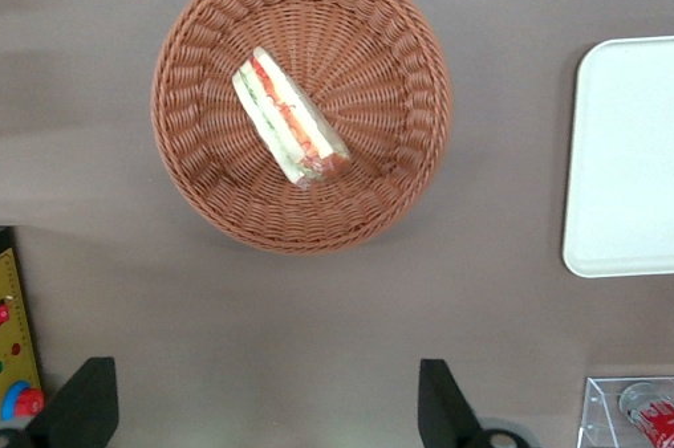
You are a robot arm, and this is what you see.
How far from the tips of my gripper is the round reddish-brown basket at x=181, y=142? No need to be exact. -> About 16 inches straight-line.
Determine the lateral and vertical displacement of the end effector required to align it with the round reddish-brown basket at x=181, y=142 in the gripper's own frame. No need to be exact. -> It's 5 inches left and 2 inches up.
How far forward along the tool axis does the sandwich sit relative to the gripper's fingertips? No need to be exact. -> 12 inches forward.
